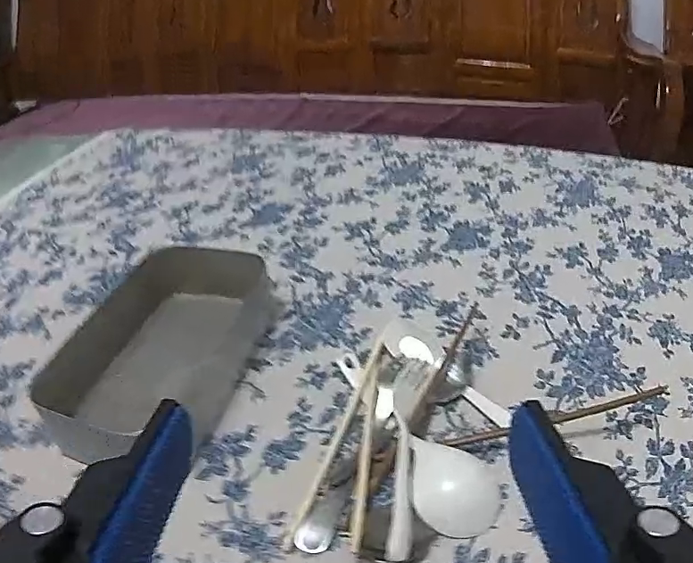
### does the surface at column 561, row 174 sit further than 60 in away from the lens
No

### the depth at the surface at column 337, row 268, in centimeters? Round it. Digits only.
54

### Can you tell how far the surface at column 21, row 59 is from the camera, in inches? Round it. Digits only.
70

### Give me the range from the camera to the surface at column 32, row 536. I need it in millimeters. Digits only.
72

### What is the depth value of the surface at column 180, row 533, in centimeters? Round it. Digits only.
31

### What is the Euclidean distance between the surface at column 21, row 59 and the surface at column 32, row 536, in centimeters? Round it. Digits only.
229

